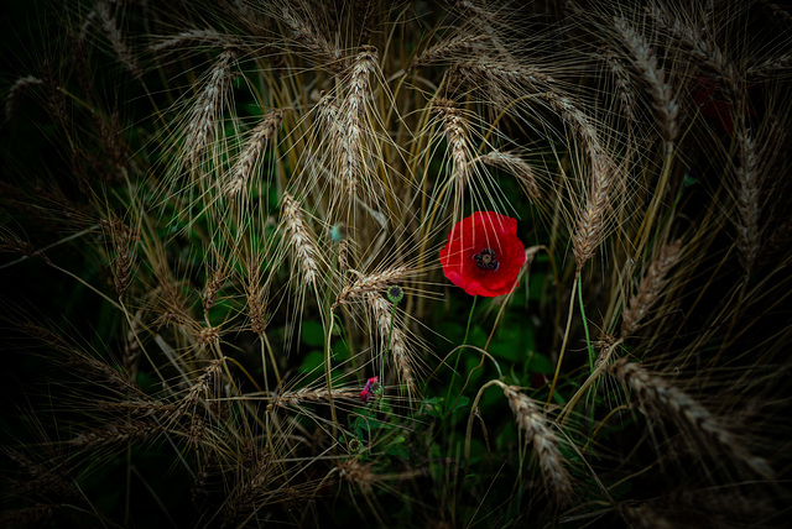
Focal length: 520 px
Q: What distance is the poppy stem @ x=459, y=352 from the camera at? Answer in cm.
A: The camera is 35.0 centimeters from the poppy stem @ x=459, y=352.
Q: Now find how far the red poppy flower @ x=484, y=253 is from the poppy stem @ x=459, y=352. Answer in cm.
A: Best guess: 8.2 centimeters.
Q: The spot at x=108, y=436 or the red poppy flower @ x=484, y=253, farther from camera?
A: The red poppy flower @ x=484, y=253 is deeper.
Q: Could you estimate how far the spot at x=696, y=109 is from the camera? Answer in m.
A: 0.398 meters from the camera.
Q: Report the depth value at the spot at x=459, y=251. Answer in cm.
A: The camera is 35.1 centimeters from the spot at x=459, y=251.
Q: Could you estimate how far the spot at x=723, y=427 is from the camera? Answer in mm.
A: 245 millimeters from the camera.
